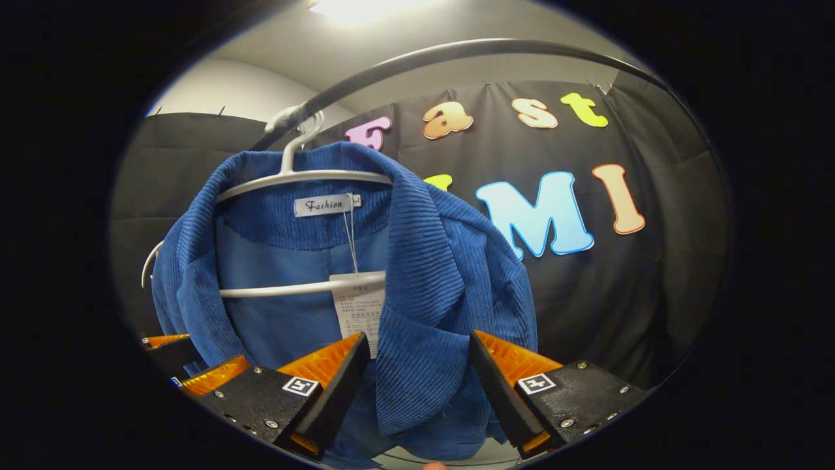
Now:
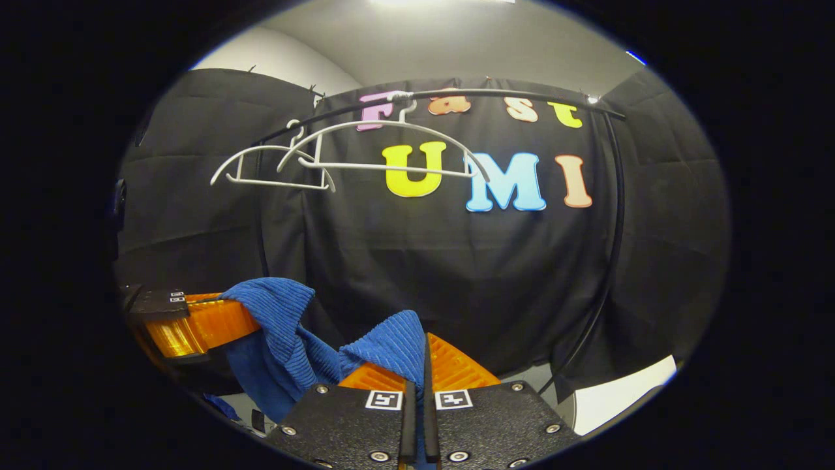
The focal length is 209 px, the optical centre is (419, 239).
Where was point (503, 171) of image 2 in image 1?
[532, 202]
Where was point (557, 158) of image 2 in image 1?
[595, 171]
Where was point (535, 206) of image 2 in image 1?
[581, 245]
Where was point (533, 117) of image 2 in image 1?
[553, 122]
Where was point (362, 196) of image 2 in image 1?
hidden
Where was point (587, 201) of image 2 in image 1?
[639, 222]
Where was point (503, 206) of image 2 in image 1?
[538, 253]
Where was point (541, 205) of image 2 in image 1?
[588, 242]
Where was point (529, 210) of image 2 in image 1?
[573, 252]
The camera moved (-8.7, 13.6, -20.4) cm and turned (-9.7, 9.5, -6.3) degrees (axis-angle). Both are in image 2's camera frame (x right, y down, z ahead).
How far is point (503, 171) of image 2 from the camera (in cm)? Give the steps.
Match in image 1: (532, 202)
Lens distortion: too large to triangulate
Depth ≈ 81.6 cm
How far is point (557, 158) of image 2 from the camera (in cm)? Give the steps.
Match in image 1: (595, 171)
Lens distortion: too large to triangulate
Depth ≈ 75.5 cm
